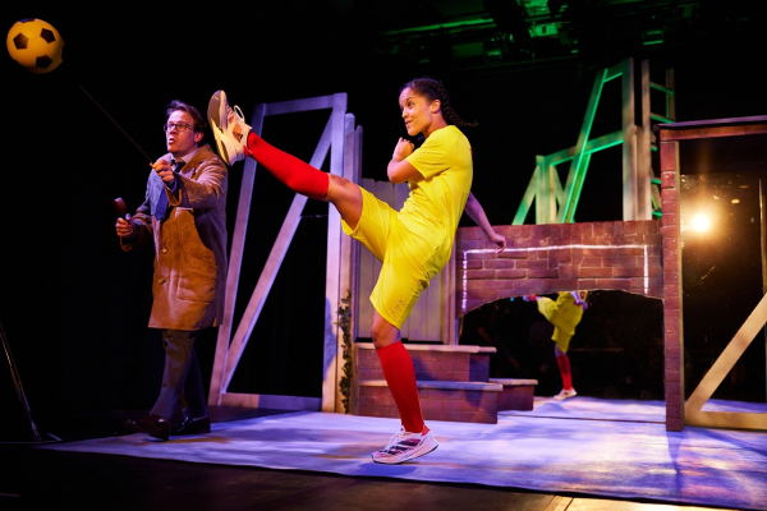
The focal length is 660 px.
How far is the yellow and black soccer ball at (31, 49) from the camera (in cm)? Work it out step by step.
Endpoints: (6, 45), (63, 45)
True size ≈ 28.5 cm
Apparent size = 63 − 6 = 57 px
Distance from the camera = focal length × true size ÷ apparent size = 660 × 28.5 ÷ 57 = 330.0 cm
